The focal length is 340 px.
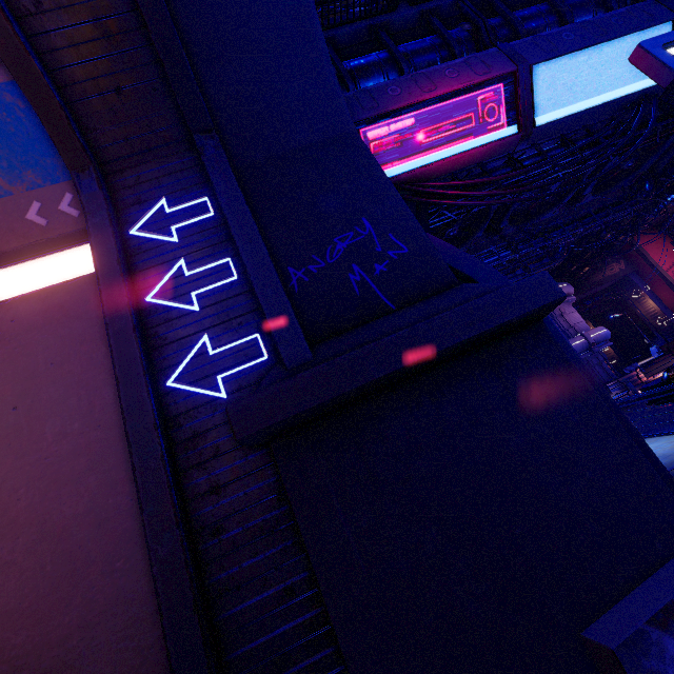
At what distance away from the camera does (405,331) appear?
417 centimetres

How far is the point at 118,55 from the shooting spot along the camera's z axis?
550 centimetres

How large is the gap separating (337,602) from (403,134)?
8997 mm

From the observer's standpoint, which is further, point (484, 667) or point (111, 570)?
point (111, 570)

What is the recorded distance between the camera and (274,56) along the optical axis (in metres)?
6.25

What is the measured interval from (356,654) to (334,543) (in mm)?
933

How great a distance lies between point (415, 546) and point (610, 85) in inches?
488

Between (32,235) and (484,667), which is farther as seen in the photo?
(32,235)

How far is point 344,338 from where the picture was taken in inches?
187

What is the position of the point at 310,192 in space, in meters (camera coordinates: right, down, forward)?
(-0.48, -2.58, 6.01)

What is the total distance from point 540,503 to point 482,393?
129 cm

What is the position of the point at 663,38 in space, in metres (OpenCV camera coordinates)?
(6.03, -5.51, 6.21)

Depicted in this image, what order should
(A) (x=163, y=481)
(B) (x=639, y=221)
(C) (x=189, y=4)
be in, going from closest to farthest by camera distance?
(A) (x=163, y=481) → (C) (x=189, y=4) → (B) (x=639, y=221)

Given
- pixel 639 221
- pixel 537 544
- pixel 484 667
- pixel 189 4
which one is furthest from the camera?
pixel 639 221

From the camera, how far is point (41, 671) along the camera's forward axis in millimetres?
3873

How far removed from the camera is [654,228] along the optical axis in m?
38.8

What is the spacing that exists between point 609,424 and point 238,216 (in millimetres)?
5853

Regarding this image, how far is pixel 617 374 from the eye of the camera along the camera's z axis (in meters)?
28.6

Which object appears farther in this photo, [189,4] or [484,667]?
[189,4]

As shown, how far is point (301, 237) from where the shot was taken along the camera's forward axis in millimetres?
5637

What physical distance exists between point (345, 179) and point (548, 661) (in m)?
6.84

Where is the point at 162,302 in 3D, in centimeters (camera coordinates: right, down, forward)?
(-265, -52, 512)

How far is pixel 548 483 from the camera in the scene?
3738 millimetres
